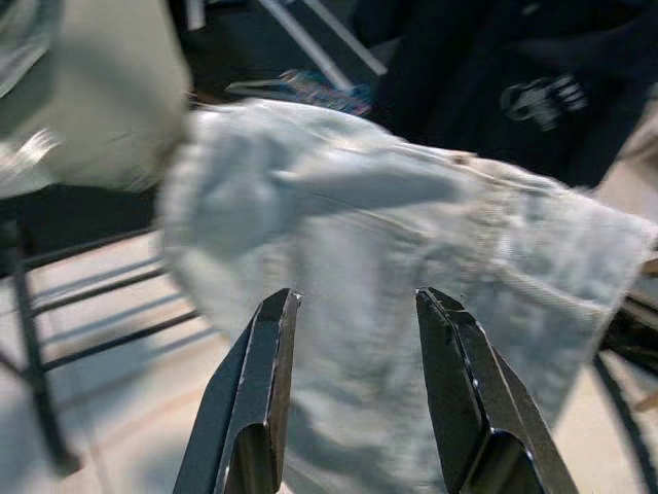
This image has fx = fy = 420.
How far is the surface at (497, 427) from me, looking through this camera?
66 mm
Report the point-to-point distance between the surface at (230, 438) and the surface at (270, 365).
16 mm
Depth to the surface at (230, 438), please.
64 mm
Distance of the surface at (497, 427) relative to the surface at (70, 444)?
904 mm
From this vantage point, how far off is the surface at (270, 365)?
77 mm
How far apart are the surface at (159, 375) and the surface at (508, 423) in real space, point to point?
872 mm
